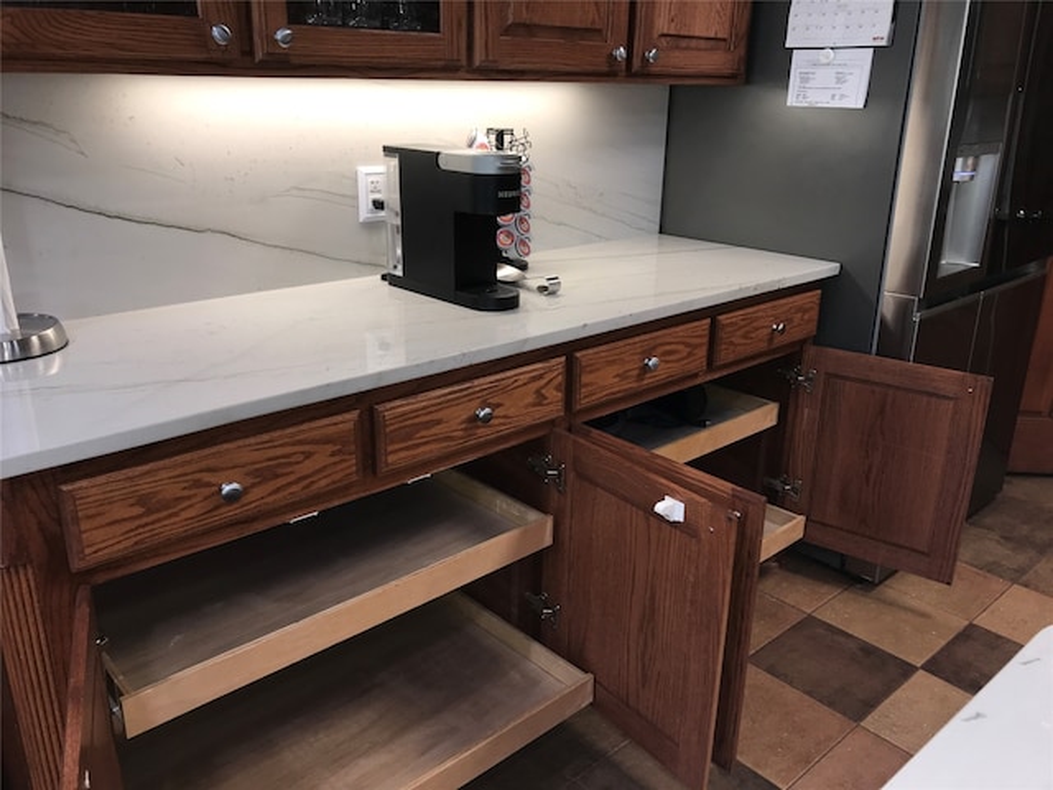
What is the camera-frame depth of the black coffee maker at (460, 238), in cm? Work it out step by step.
Edge pixels: (459, 149), (460, 306)
Actual span parallel to the image plane ≈ 30.4 cm
Apparent span = sqrt((460 - 459)^2 + (306 - 149)^2) = 157 px
Focal length ≈ 860 px
Distance from the camera = focal length * actual span / apparent span = 860 * 30.4 / 157 = 166.5 cm
